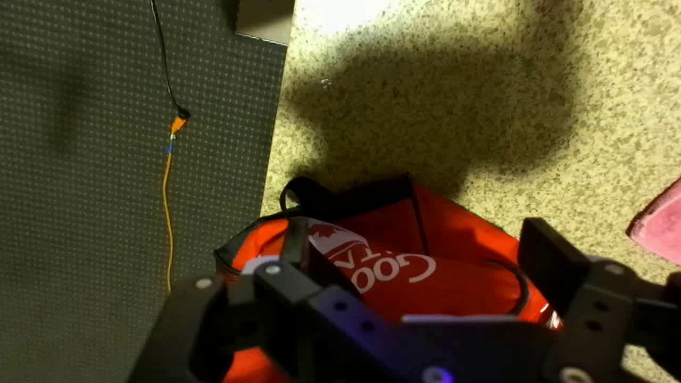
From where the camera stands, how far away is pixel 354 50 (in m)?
0.352

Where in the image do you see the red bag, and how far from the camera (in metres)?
(452, 288), 0.237 metres

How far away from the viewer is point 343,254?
0.922ft

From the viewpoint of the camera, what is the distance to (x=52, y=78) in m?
1.176

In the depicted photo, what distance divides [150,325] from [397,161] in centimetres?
148.3

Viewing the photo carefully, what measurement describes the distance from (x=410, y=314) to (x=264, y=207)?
0.218 meters

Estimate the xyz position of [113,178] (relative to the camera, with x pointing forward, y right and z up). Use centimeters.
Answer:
(129.1, -76.0, 4.5)

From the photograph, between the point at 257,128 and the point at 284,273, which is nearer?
the point at 284,273

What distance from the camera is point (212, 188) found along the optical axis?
4.292ft

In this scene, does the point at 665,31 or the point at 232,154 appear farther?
the point at 232,154

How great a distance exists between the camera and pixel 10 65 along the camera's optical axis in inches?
45.80

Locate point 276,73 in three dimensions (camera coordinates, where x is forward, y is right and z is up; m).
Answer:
(1.167, -0.198, 0.356)

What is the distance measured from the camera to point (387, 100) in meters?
0.367

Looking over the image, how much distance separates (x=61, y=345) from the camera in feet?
5.014

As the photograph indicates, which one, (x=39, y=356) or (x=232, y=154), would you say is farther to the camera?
(x=39, y=356)

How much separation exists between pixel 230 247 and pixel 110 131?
3.543 ft

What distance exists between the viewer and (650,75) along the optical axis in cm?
35.9

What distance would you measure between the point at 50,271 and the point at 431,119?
1.584 m
